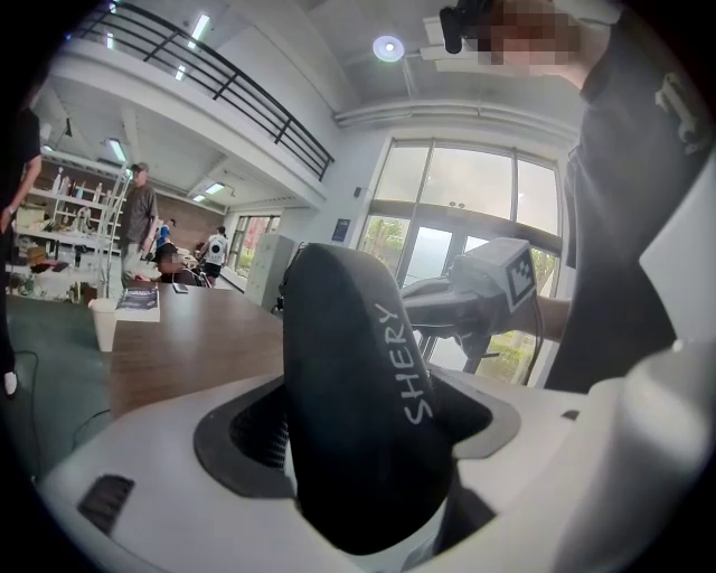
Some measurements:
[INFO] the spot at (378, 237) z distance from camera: 10ft
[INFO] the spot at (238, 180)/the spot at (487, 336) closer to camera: the spot at (487, 336)
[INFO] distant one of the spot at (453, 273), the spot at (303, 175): the spot at (303, 175)
